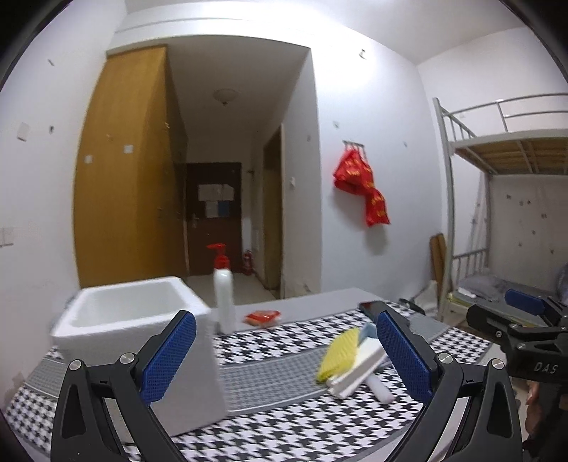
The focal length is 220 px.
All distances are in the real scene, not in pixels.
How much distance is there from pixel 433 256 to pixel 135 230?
270.1 cm

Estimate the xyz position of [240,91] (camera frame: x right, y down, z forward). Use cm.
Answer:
(-54.7, -189.5, 212.7)

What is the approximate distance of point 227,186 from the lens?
3805 millimetres

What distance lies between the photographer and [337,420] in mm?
213

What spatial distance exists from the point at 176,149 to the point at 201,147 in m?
1.192

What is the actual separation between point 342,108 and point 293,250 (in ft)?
4.448

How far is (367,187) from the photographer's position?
1.485 metres

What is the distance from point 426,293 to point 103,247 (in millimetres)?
2775

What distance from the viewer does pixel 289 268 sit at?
221.3 cm

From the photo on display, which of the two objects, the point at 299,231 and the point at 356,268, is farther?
the point at 299,231

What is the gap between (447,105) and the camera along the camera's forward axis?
1584 millimetres

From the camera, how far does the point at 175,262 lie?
8.668 ft

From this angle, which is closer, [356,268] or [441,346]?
[441,346]

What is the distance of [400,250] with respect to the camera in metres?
1.822

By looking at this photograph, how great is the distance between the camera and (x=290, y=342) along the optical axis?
0.428 m

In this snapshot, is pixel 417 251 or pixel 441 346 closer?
pixel 441 346

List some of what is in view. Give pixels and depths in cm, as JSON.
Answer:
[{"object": "white foam box", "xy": [138, 337], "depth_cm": 15.4}, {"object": "yellow sponge", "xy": [339, 352], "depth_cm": 32.4}, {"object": "white pump bottle", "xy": [223, 295], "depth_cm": 43.9}, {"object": "white foam block", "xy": [358, 369], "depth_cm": 27.4}, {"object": "red packet", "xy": [262, 316], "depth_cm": 50.6}]

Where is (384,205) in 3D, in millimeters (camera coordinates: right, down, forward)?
(774, -332, 1578)
